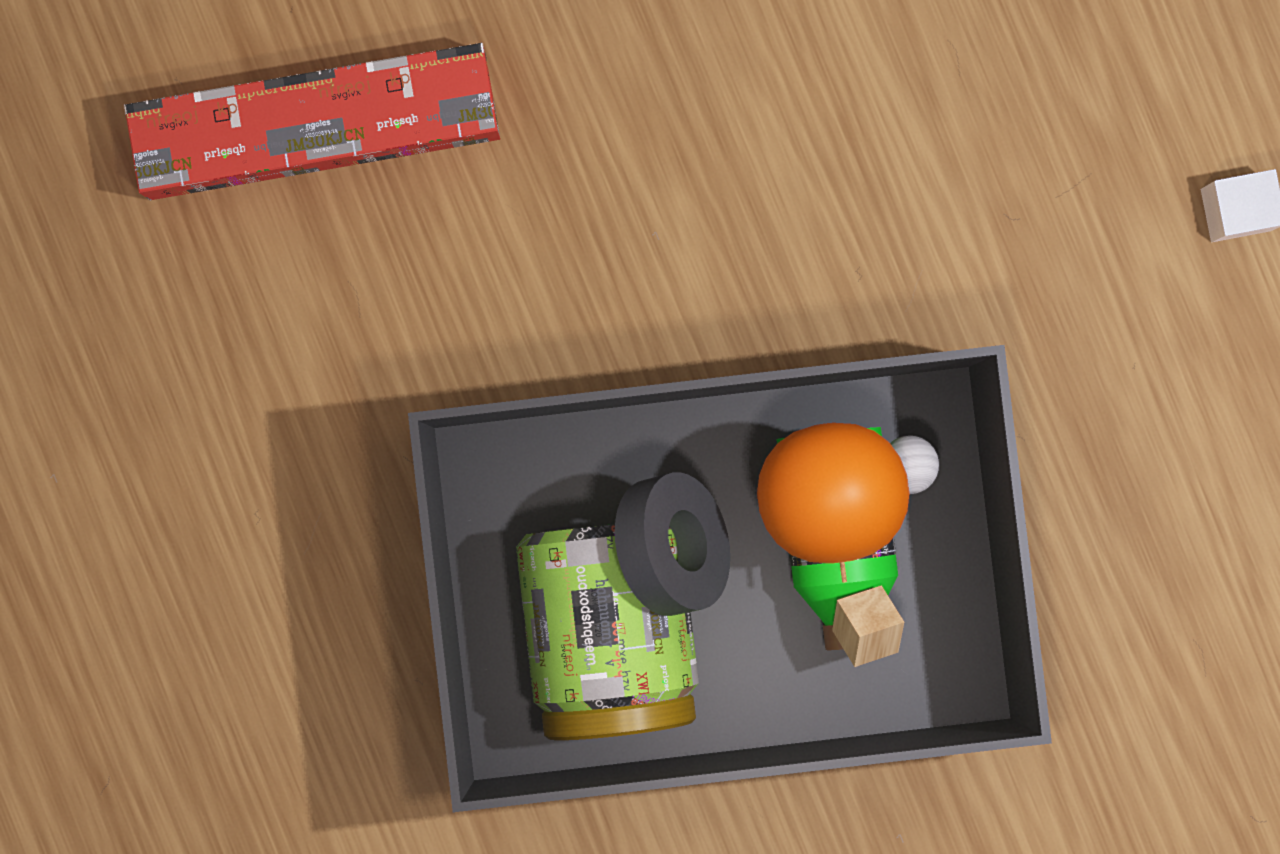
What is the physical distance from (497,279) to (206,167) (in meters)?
0.167

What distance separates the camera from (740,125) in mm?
1514

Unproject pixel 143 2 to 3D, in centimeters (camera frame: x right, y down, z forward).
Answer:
(-27.1, -23.1, 151.6)

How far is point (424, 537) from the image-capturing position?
1387 mm

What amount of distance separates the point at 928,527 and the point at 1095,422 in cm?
10.7

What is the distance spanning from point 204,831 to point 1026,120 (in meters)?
0.589

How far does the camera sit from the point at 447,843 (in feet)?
4.925

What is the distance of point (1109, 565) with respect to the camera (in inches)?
59.32

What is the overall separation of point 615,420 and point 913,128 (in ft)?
0.746

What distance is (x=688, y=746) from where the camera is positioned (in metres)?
1.500

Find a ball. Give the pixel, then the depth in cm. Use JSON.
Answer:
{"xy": [917, 461], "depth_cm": 144.4}

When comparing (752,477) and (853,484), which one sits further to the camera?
(752,477)

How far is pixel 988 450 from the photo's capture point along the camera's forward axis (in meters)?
1.464

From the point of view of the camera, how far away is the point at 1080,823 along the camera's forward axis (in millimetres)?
1502

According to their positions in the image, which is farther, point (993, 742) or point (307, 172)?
point (307, 172)

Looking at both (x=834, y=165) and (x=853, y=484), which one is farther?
(x=834, y=165)

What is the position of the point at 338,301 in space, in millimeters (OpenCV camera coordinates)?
(-164, -68, 1511)

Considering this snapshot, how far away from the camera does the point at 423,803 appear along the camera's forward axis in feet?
4.928
